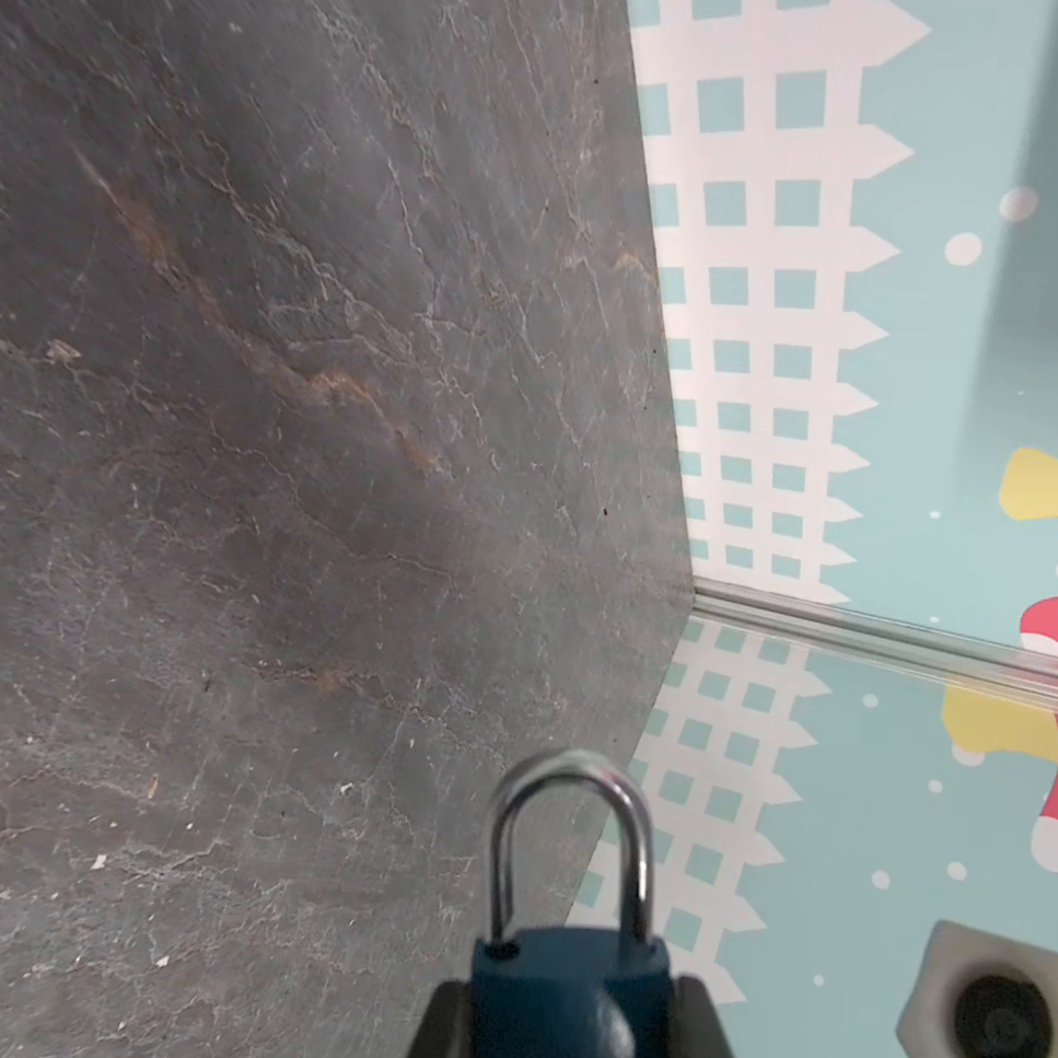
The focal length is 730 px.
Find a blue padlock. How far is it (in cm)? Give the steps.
Position in the image: (568, 989)
Endpoints: (473, 962), (667, 962)
Size in the image = 667 - 473 = 194 px
Actual size ~ 2.4 cm
Depth = focal length * actual size / size in the image = 730 * 2.4 / 194 = 9.0 cm
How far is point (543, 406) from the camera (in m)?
0.424
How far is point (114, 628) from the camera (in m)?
0.222
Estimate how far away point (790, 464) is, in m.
0.672
